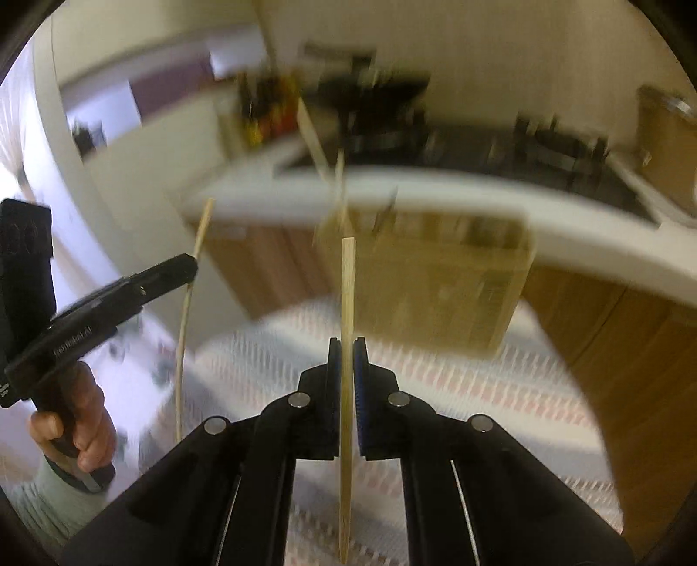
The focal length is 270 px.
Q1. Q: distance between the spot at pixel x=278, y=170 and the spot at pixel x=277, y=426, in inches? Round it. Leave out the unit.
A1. 22

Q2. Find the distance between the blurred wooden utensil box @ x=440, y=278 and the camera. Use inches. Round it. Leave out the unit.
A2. 8

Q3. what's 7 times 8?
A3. it's 56

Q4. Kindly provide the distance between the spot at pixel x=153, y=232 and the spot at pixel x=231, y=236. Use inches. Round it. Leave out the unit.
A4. 10

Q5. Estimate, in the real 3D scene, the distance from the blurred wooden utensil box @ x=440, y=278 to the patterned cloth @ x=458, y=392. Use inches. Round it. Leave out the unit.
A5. 5

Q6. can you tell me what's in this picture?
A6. a black gripper is holding a thin wooden stick in a kitchen, with a tan container on a striped cloth and a stove behind it, while a hand holds another black gripper on the left.

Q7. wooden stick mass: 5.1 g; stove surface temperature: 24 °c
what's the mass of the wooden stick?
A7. the wooden stick's mass is 5.1 g.

